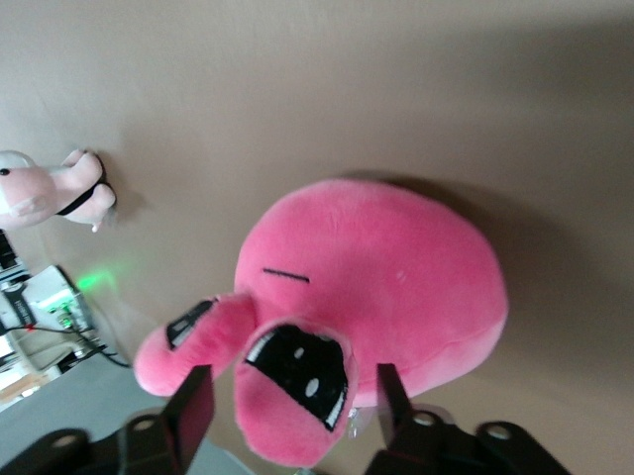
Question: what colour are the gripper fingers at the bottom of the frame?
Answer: Black

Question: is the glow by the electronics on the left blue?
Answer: No, it's green

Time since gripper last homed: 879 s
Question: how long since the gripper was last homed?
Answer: The gripper was last homed 879 s ago.

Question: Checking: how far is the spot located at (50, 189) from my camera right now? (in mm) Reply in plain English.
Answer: From where the picture was taken, the spot located at (50, 189) is about 562 mm away.

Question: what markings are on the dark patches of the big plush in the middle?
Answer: White shapes on black

